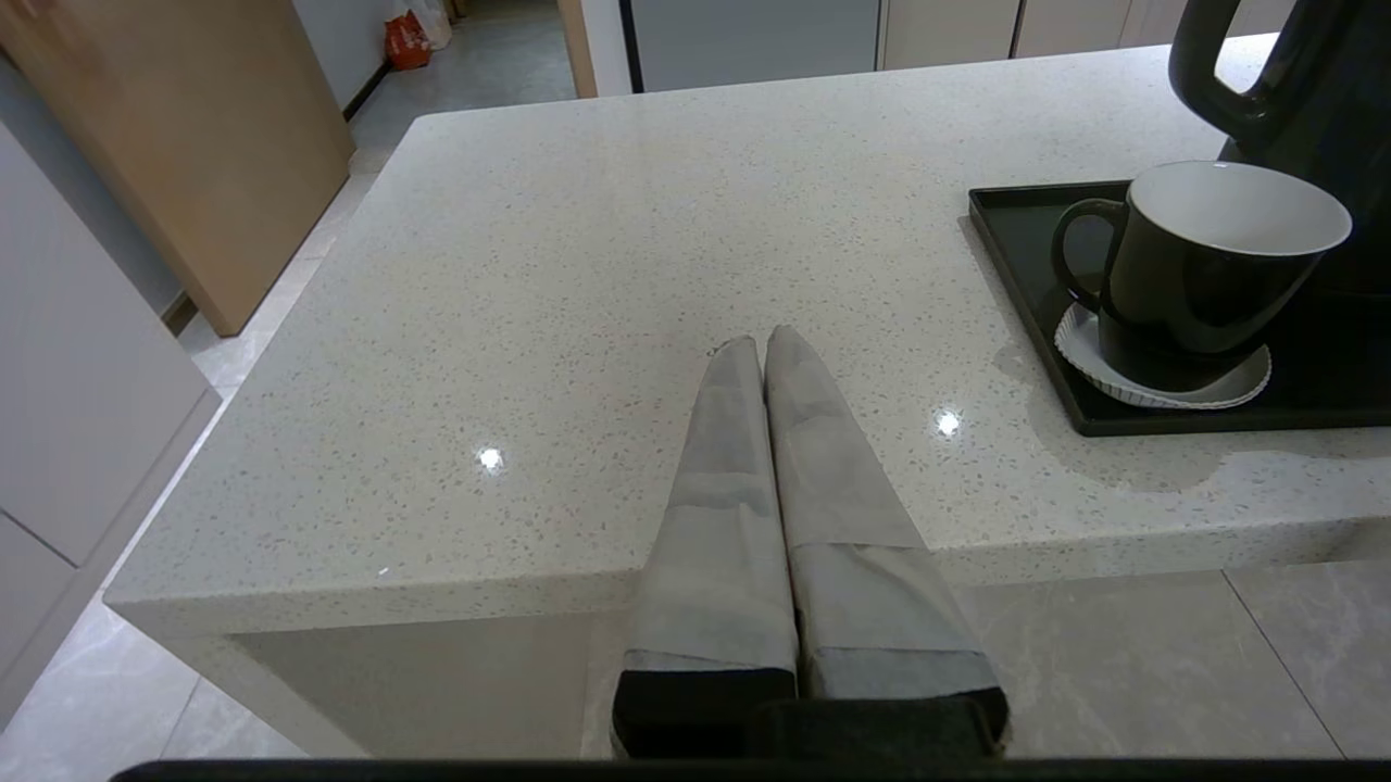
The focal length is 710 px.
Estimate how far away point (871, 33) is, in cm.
161.0
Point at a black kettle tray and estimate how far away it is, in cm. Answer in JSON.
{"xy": [1326, 392], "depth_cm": 38.2}
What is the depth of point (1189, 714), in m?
1.091
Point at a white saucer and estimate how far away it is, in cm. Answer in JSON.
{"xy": [1239, 387], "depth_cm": 36.4}
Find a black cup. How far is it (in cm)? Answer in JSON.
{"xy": [1229, 226], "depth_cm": 35.9}
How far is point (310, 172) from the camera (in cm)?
261.8
